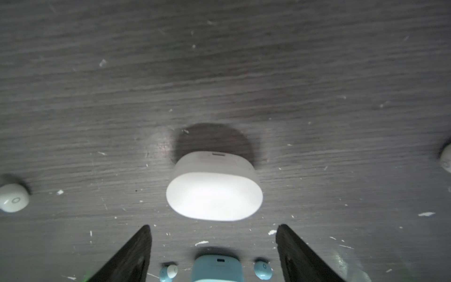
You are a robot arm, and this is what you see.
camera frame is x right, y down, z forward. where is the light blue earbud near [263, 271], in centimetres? (5.5, 13.8, 17.9)
